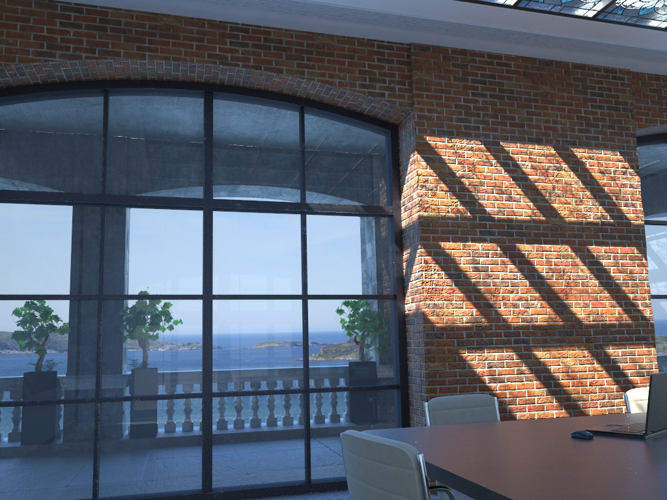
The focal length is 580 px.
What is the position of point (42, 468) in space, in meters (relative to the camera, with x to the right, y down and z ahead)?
(-2.28, 1.53, 4.51)

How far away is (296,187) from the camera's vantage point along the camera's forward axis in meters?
5.34

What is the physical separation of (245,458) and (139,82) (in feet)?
11.0

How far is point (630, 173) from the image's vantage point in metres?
5.78

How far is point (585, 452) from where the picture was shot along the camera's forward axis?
225cm

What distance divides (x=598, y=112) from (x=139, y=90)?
4412 millimetres

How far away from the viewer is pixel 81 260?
4.78 m

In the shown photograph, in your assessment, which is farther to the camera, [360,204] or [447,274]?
[360,204]

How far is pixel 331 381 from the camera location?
520 cm

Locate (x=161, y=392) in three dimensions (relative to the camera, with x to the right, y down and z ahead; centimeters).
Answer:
(-143, 100, 481)

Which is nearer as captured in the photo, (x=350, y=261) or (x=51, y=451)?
(x=51, y=451)

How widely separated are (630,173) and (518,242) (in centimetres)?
151

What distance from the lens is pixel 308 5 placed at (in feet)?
15.3

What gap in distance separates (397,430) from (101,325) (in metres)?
2.86

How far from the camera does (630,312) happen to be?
5560 millimetres

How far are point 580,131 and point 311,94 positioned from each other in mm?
2666

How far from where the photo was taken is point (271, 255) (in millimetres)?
5202

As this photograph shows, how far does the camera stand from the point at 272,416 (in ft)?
16.5

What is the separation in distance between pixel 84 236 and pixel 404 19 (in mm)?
3259

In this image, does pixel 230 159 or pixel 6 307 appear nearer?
pixel 6 307

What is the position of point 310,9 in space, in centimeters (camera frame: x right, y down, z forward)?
(-19, -216, 473)
